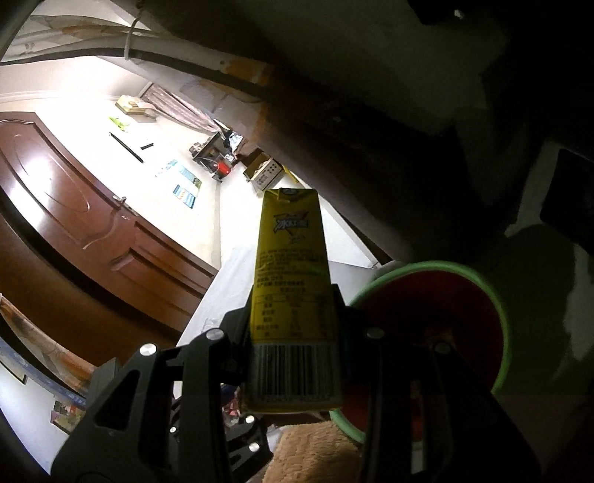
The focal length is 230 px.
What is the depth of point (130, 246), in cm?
91.6
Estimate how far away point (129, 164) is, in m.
1.658
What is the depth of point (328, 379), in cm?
6.9
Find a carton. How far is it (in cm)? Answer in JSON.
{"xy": [290, 260], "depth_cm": 10.2}
